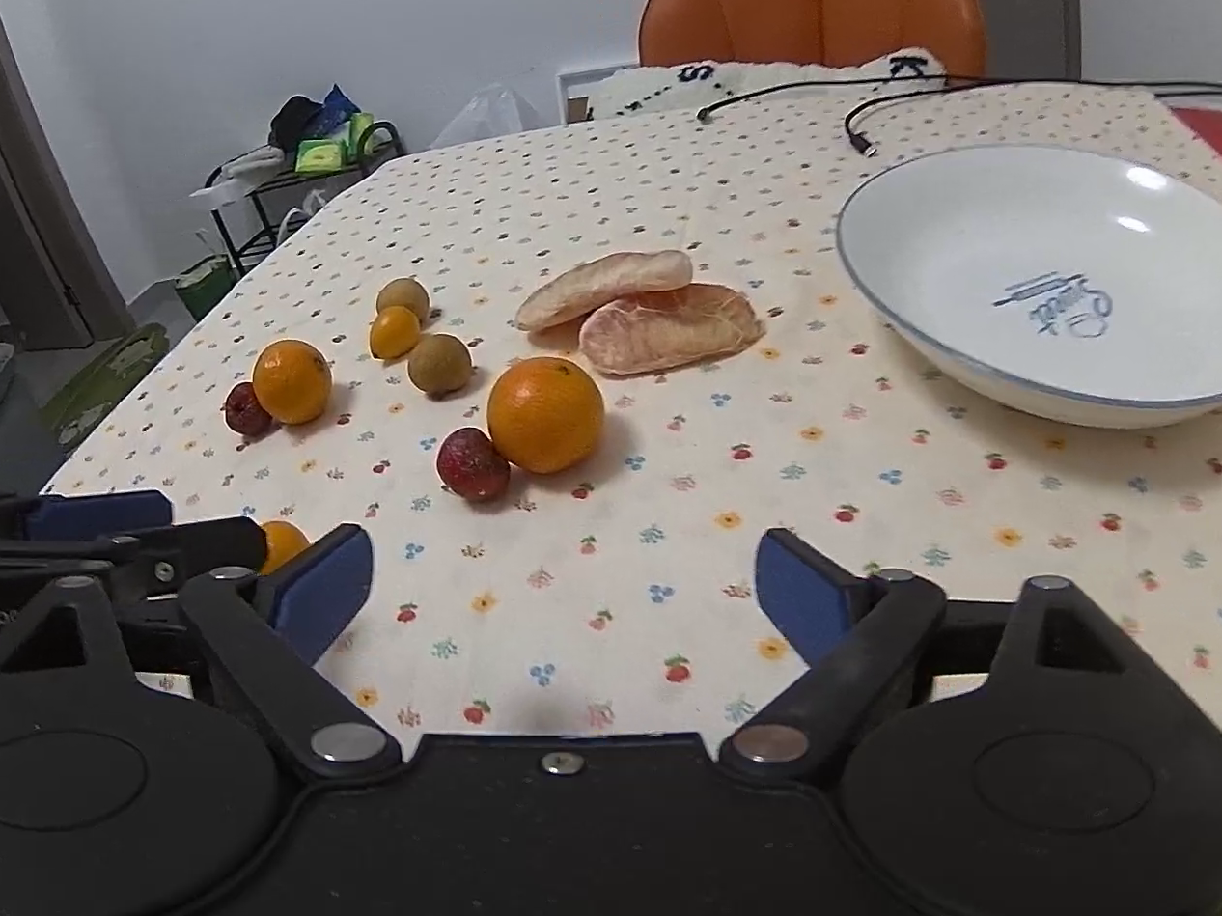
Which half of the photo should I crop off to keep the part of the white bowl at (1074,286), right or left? left
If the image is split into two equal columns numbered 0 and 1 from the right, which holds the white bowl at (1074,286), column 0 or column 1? column 0
